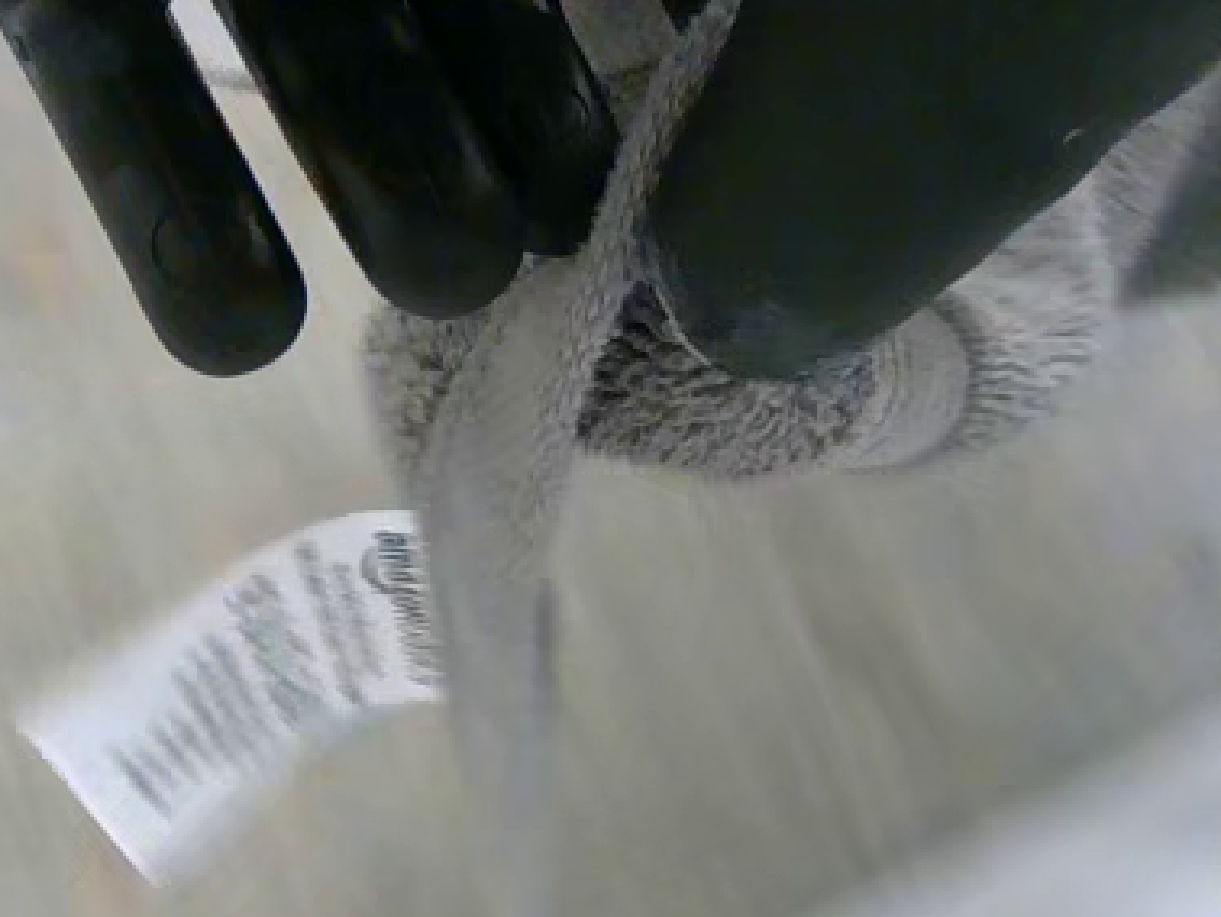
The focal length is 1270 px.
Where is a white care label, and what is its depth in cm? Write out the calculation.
Pixel: (247, 682)
Edge pixels: (195, 594), (300, 752)
Size in pixels = √((300 − 195)² + (752 − 594)²) = 190 px
Physical size ≈ 8.0 cm
Distance = focal length × physical size ÷ size in pixels = 1270 × 8.0 ÷ 190 = 53.5 cm
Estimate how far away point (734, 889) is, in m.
0.563
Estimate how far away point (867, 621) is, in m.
0.590
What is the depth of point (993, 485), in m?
0.611
